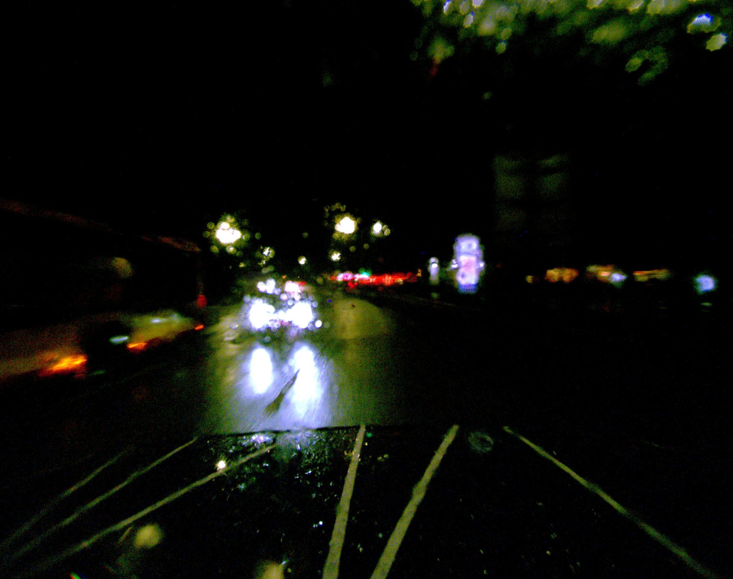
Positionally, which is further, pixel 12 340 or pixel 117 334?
pixel 117 334

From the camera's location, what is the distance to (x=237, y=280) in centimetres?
7095

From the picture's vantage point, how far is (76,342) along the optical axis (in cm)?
460

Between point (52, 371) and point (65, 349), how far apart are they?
1.14 feet

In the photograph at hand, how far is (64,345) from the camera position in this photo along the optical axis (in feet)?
14.5

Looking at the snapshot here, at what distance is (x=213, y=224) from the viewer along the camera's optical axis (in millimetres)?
44986

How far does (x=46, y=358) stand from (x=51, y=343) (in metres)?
0.23

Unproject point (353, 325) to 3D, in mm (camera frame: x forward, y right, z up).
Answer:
(11866, -608, -1526)

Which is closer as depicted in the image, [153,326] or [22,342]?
[22,342]

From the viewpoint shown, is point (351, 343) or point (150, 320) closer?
point (150, 320)

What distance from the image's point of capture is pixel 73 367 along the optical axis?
4520 mm

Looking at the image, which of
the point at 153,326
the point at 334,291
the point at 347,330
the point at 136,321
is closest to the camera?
the point at 136,321

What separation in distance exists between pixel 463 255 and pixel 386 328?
8.48m

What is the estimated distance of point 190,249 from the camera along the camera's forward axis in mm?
7987

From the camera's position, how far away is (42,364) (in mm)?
4110

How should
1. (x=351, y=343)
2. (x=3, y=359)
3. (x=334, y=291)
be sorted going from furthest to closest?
(x=334, y=291), (x=351, y=343), (x=3, y=359)

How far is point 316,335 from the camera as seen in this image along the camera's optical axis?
9.91 metres

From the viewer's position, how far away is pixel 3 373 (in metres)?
3.66

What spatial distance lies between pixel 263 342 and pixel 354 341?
121 inches

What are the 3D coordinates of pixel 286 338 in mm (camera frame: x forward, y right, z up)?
(9001, -2625, -1603)

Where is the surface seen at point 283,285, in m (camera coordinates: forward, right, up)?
(9.10, -2.76, 0.15)

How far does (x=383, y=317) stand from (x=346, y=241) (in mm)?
36377

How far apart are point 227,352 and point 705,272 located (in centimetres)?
3473
